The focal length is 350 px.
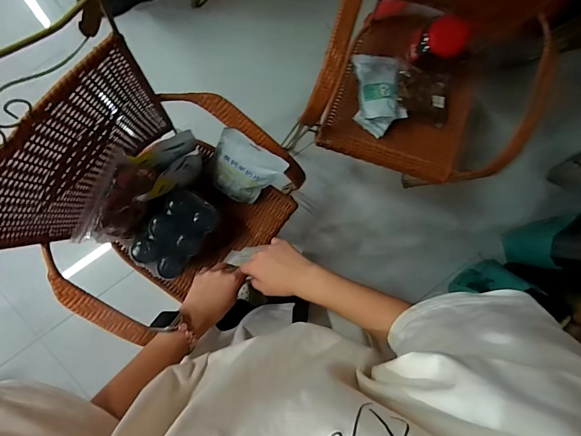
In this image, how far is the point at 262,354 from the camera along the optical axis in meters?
0.363

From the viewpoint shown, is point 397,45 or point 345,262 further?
point 345,262

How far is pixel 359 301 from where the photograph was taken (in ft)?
1.481

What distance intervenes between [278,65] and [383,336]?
1.388 m

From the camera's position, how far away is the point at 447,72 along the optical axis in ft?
3.323

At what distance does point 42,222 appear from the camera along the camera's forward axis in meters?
0.665

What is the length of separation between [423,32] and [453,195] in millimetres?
802

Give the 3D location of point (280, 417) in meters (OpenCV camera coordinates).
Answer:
(-0.008, 0.153, 0.271)

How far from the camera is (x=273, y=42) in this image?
149.8cm

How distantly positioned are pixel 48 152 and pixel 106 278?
0.852 metres

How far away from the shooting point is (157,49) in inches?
58.20

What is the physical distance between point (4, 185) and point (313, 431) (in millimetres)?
582

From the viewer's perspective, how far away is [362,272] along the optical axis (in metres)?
1.498

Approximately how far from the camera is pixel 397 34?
100.6 cm

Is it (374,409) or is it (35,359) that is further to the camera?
(35,359)

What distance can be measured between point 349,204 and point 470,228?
0.557m

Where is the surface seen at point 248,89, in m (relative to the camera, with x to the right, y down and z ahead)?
(-0.191, -0.587, 1.622)

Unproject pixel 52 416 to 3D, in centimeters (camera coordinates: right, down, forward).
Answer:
(-21.4, 17.8, 31.8)

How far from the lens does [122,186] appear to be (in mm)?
714

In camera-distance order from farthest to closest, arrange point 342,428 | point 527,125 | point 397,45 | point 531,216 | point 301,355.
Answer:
point 531,216 → point 397,45 → point 527,125 → point 301,355 → point 342,428

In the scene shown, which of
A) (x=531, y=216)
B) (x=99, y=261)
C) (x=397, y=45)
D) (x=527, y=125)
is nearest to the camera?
(x=527, y=125)

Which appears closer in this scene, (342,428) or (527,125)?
(342,428)

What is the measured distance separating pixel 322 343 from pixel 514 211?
4.636 feet
